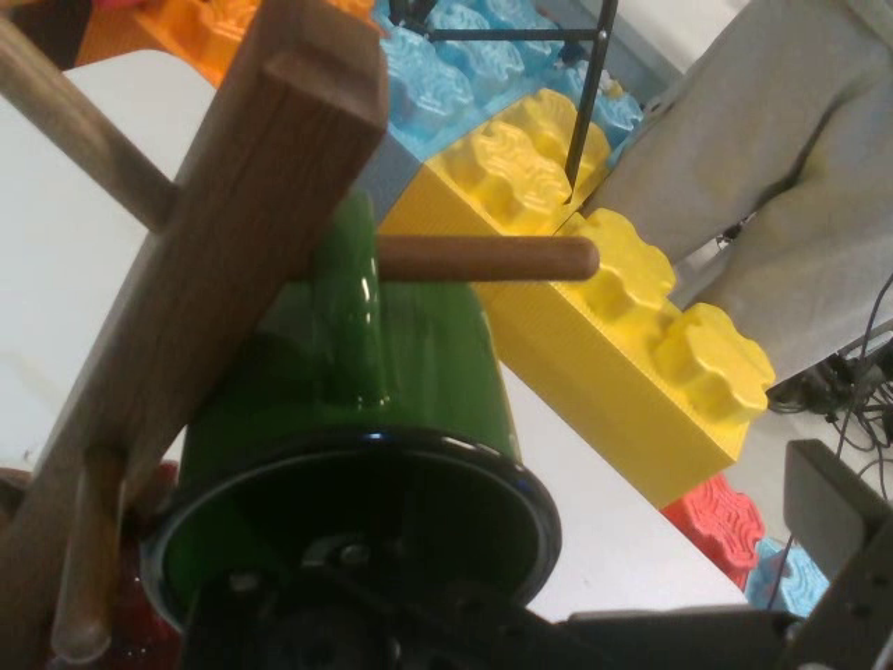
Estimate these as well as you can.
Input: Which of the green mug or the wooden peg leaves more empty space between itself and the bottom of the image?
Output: the wooden peg
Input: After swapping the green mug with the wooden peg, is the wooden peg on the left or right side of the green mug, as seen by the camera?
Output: left
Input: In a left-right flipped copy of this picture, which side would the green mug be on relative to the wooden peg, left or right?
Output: right
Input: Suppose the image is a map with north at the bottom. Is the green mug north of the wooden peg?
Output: yes
